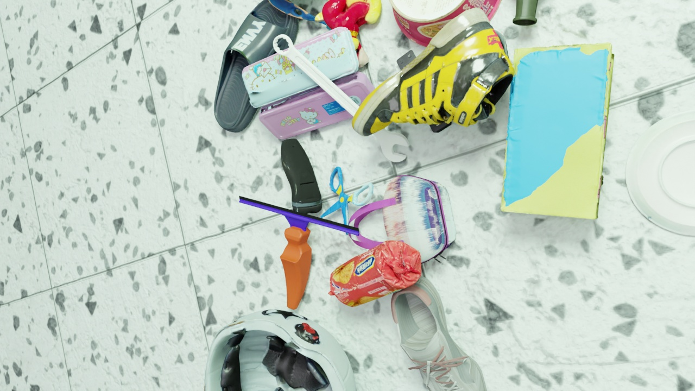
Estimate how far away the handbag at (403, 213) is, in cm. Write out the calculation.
Edges: (348, 220), (453, 220)
Actual size across the view ~ 16.6 cm
Size in pixels = 453 - 348 = 105 px
Focal length ~ 500 px
Depth = focal length * actual size / size in pixels = 500 * 16.6 / 105 = 79.0 cm
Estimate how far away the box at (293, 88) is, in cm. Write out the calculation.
Edges: (251, 105), (358, 60)
Actual size across the view ~ 19.1 cm
Size in pixels = sqrt((358 - 251)**2 + (105 - 60)**2) = 116 px
Depth = focal length * actual size / size in pixels = 500 * 19.1 / 116 = 82.3 cm
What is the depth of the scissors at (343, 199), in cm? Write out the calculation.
Edges: (339, 166), (323, 218)
Actual size across the view ~ 9.0 cm
Size in pixels = sqrt((339 - 323)**2 + (218 - 166)**2) = 54 px
Depth = focal length * actual size / size in pixels = 500 * 9.0 / 54 = 83.3 cm
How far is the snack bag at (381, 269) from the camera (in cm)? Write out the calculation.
Edges: (329, 292), (420, 257)
Actual size across the view ~ 15.1 cm
Size in pixels = sqrt((420 - 329)**2 + (292 - 257)**2) = 97 px
Depth = focal length * actual size / size in pixels = 500 * 15.1 / 97 = 77.8 cm
